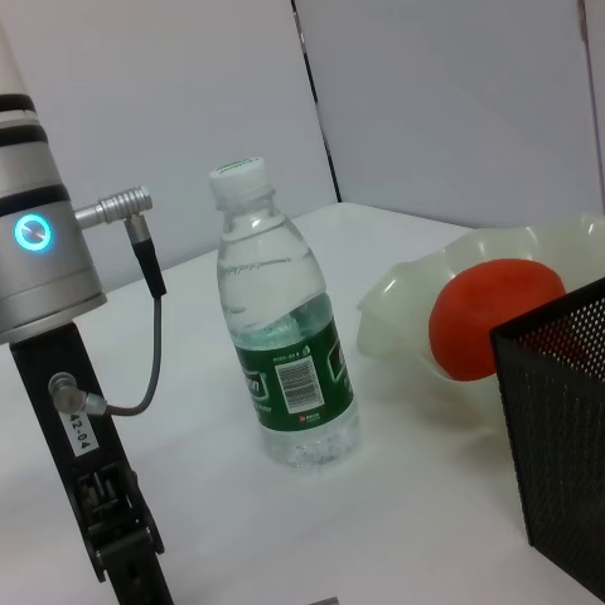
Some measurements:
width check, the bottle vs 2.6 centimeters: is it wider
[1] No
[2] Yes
[2] Yes
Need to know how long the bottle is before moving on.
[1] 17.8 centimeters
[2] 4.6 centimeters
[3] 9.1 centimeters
[1] 17.8 centimeters
